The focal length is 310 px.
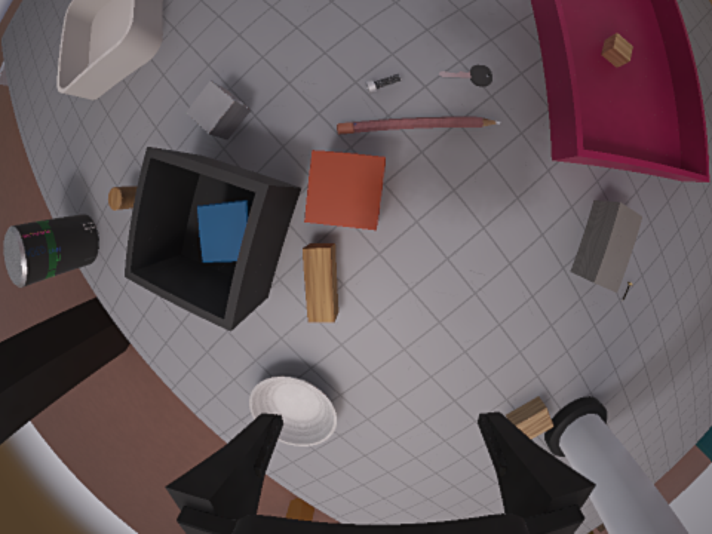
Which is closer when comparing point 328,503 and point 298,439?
point 298,439

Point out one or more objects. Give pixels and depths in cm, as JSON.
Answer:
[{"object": "bin", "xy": [175, 236], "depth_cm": 27.2}, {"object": "cube", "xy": [344, 189], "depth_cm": 21.7}, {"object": "pencil", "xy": [413, 123], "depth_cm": 24.2}, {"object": "bolt", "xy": [381, 83], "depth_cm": 23.6}, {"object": "bowl", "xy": [295, 410], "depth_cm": 32.1}, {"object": "block", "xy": [321, 282], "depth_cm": 26.1}]

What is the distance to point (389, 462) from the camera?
0.333 meters

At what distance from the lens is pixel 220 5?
0.234 metres

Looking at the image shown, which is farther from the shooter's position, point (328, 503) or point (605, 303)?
point (328, 503)

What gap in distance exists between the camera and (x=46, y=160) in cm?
29.2

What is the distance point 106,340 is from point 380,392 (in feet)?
4.371

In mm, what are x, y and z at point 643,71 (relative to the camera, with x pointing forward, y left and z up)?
(199, -321, 225)

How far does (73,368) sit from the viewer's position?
875 millimetres

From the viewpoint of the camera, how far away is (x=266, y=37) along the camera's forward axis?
241 millimetres

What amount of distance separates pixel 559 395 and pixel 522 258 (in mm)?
183

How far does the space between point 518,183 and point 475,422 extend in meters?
0.261

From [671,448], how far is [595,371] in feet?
1.273

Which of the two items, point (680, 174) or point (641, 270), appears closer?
point (680, 174)

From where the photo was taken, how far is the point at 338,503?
362mm

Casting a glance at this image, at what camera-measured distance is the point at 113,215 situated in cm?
29.7

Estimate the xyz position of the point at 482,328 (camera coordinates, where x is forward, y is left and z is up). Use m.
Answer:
(0.285, -0.123, -0.060)

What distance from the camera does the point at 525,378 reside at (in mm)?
293
